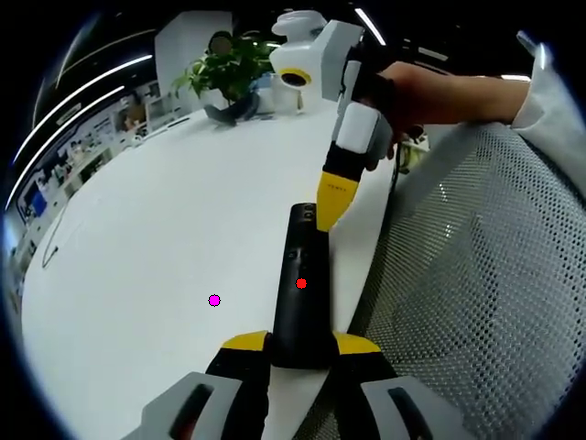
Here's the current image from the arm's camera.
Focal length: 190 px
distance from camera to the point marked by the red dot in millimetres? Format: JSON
{"result_mm": 120}
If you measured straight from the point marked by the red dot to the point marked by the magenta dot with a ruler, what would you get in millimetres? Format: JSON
{"result_mm": 77}
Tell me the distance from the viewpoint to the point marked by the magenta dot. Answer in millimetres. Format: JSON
{"result_mm": 140}
